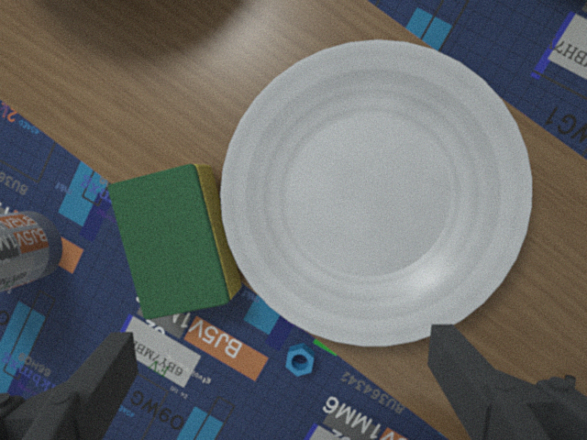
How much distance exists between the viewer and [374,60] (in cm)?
25.2

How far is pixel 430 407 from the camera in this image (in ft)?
0.96

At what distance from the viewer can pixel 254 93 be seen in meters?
0.28

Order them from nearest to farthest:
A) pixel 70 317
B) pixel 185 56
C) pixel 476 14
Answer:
pixel 476 14 < pixel 185 56 < pixel 70 317

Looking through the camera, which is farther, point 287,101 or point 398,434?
point 398,434

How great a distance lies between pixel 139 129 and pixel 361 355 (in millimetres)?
236

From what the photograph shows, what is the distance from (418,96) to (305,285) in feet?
0.49

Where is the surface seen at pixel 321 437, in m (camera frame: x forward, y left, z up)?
(0.308, -0.022, -0.169)

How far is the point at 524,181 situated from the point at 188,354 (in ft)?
0.88

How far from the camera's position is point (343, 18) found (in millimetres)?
270

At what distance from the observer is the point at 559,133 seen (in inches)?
10.35

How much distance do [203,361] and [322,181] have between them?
169mm

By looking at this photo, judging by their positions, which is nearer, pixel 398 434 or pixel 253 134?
pixel 253 134

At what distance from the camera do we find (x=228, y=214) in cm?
27.1

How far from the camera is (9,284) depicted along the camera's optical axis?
0.898ft

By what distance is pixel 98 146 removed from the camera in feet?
0.99

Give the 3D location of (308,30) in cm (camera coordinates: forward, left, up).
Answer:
(27.4, -1.0, 13.1)
